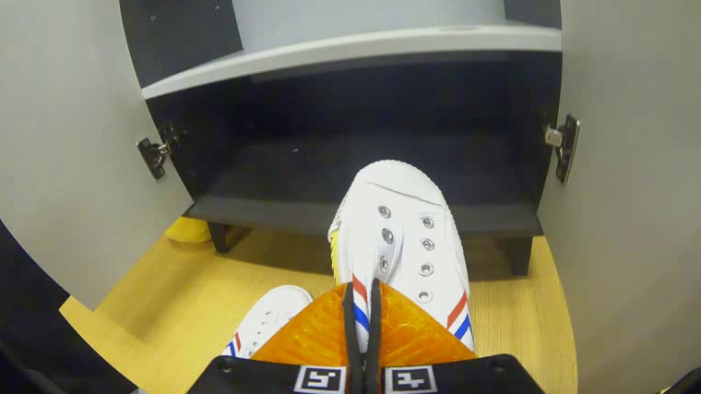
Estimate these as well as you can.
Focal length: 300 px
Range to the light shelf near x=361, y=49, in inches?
Approximately 7.8 inches
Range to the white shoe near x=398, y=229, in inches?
Approximately 6.3 inches
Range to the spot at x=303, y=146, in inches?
Approximately 19.1 inches
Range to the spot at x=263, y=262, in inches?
Approximately 16.8 inches
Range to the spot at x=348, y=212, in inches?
Approximately 6.4 inches
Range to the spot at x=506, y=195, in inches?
Approximately 11.7 inches
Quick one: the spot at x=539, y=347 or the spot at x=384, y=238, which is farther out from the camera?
The spot at x=539, y=347
